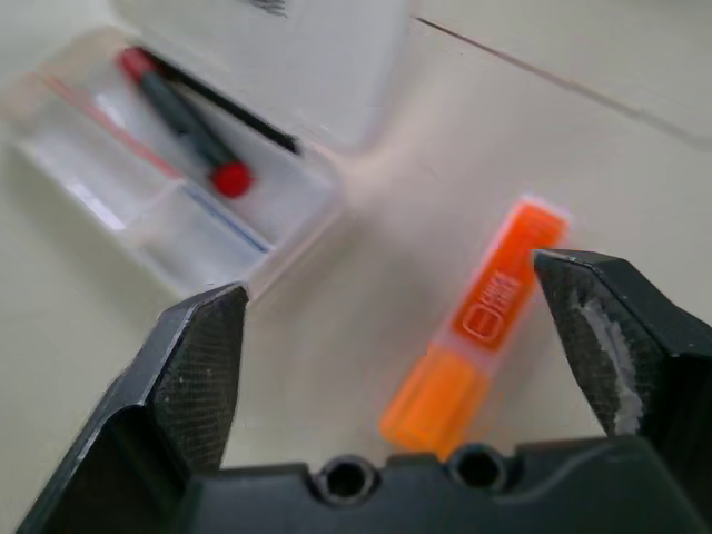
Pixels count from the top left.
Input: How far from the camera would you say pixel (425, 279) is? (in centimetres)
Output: 18.6 centimeters
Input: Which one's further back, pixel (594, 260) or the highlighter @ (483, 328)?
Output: the highlighter @ (483, 328)
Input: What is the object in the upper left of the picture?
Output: It is an open, clear plastic case with divided compartments.
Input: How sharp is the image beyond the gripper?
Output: Blurry and out of focus
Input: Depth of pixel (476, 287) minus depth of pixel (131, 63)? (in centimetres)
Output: -5.9 centimeters
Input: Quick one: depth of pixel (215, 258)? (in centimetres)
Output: 18.7 centimeters
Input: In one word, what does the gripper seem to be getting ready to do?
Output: Grasping
